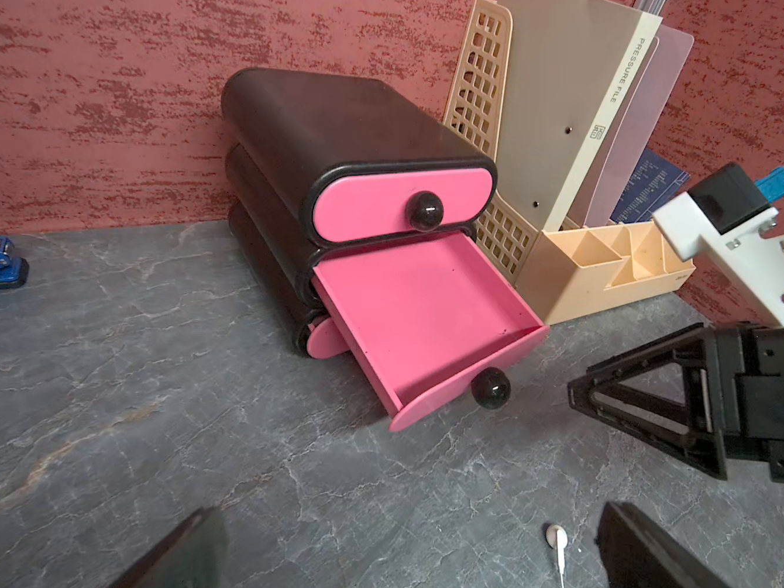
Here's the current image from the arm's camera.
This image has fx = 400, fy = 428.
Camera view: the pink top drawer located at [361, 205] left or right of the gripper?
Left
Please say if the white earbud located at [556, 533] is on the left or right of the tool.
Right
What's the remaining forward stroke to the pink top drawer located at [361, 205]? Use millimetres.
229 mm
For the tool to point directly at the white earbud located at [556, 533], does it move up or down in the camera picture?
Down
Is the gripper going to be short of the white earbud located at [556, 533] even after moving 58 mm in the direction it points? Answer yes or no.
Yes
